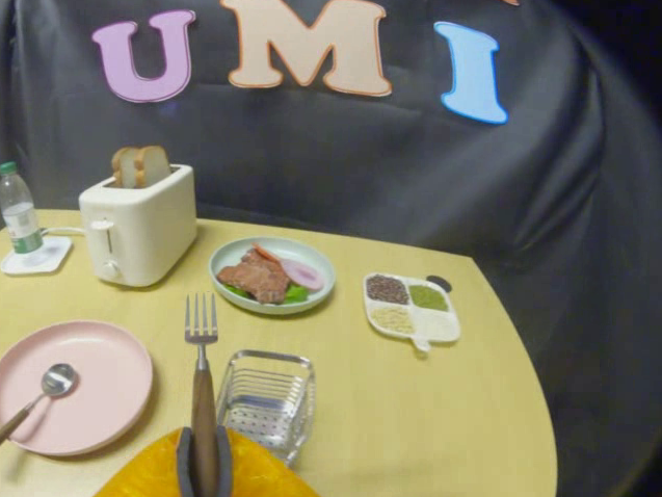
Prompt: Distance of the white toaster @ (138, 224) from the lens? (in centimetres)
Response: 41.3

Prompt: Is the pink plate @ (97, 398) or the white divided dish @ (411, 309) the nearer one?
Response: pink plate

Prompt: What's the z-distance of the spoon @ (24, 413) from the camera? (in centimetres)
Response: 19.3

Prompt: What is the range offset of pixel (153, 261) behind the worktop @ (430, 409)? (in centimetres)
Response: 8.6

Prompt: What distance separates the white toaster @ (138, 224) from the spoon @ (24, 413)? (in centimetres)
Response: 32.1

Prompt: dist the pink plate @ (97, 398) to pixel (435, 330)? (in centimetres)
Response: 46.8

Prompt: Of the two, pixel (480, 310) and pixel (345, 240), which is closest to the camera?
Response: pixel (480, 310)

